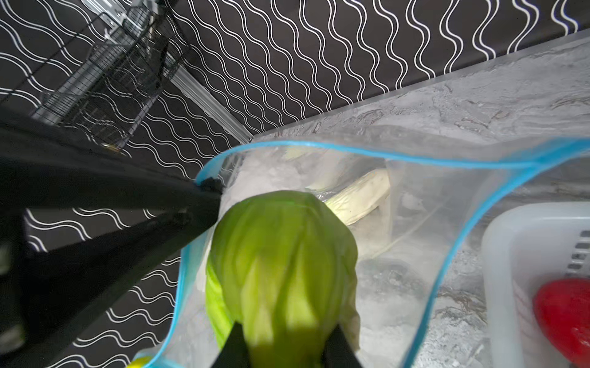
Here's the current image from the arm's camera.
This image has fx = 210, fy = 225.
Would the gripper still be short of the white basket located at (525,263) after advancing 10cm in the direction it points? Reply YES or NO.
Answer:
NO
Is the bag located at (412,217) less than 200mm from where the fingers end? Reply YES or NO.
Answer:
NO
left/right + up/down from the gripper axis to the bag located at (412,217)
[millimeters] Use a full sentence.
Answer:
To line the gripper up with the bag located at (412,217) in its own frame, it should move 182mm to the right and 89mm down.
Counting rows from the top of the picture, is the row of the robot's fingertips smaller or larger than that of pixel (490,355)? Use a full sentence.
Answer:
The row number is smaller for the robot's fingertips.
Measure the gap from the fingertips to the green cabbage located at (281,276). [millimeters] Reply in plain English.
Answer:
Straight-line range from the fingertips to the green cabbage located at (281,276): 35mm.
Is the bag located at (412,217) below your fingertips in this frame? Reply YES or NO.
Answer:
NO.
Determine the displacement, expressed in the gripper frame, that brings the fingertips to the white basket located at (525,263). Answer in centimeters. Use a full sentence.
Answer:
Using the gripper's own axes, the move from the fingertips to the white basket located at (525,263) is 18cm to the right, 4cm down and 5cm forward.
